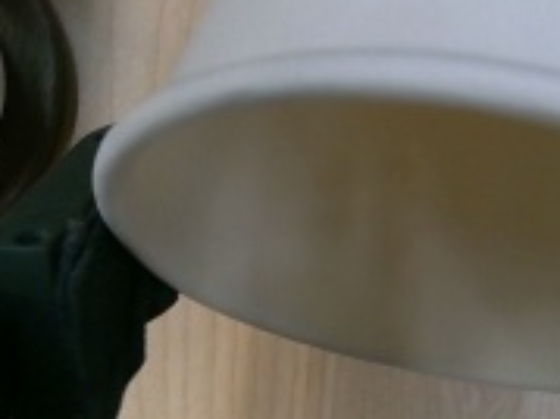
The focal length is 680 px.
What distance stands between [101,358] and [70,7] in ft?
0.49

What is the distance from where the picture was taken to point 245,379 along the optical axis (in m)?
0.20

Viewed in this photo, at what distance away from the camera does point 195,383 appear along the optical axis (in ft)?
0.64

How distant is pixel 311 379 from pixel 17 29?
12.6cm

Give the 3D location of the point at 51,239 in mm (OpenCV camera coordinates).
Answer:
(-22, 3, 68)

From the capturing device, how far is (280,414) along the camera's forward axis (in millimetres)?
196

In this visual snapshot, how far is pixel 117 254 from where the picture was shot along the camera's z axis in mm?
77

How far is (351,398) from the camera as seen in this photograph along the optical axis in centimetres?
19.8

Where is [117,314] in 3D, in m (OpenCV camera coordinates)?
(-0.018, 0.011, 0.078)

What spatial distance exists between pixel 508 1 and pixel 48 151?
16.4cm

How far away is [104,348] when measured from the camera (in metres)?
0.08

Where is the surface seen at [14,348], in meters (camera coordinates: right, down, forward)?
(-0.025, 0.013, 0.069)

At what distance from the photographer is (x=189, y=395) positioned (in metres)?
0.20

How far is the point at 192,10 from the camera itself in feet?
0.66

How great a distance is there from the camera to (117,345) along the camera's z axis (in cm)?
7.9

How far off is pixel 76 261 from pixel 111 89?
13.7 centimetres
